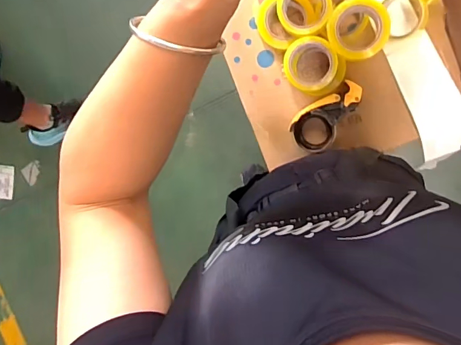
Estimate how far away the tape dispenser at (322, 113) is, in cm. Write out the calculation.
Edges: (355, 83), (298, 146)
Actual size ≈ 17.5 cm
Size in pixels = √((355 - 298)² + (146 - 83)²) = 85 px
Focal length ≈ 410 px
Distance = focal length · actual size / size in pixels = 410 · 17.5 / 85 = 84.4 cm
